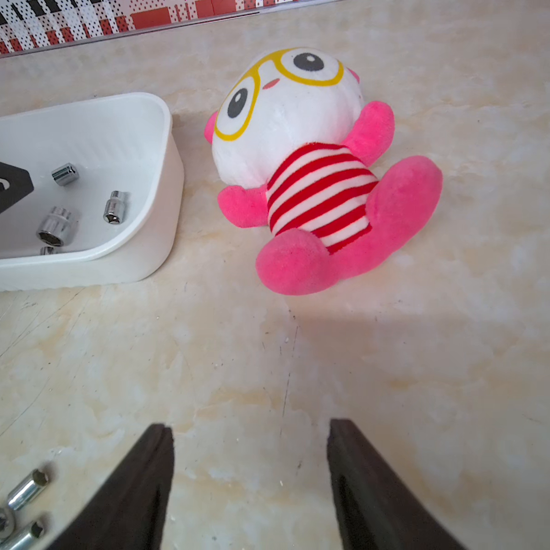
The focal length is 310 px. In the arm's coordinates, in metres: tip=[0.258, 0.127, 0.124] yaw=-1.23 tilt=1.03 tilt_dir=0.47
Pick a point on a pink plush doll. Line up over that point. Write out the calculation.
Pink plush doll: at (296, 138)
Going straight down, the gripper lands at: (282, 461)
Gap right in the picture ≈ 0.027 m
Gap up in the picture ≈ 0.170 m
Picture right, in the arm's axes = (cos(yaw), sin(yaw)) = (cos(-1.23), sin(-1.23)) = (0.334, -0.942)
Picture up, in the arm's axes = (-sin(yaw), cos(yaw)) = (0.942, 0.334)
Move = gap right * picture right + gap up * picture up = 0.027 * (0.334, -0.942) + 0.170 * (0.942, 0.334) = (0.169, 0.031) m
Goal = tip + move = (0.258, 0.127) + (0.169, 0.031) = (0.427, 0.158) m
Length of the move = sqrt(0.169^2 + 0.031^2) = 0.172 m
Lined up before moving (within 0.02 m)? 0.172 >= 0.02, so no
